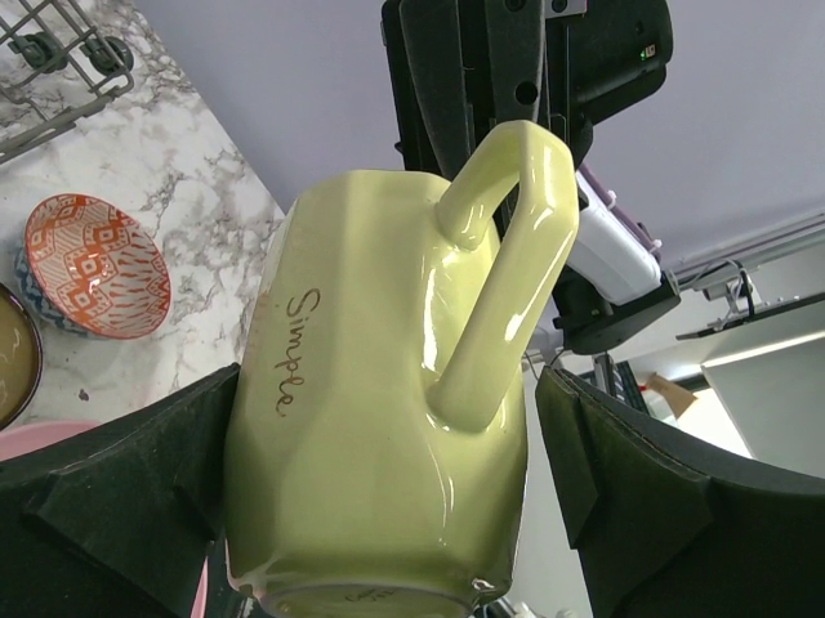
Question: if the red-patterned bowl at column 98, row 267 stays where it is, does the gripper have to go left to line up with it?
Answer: yes

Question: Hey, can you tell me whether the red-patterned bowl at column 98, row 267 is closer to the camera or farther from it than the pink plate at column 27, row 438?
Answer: farther

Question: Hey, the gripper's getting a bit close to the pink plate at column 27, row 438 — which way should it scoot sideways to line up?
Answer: left

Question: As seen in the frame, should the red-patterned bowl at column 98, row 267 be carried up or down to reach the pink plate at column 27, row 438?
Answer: down

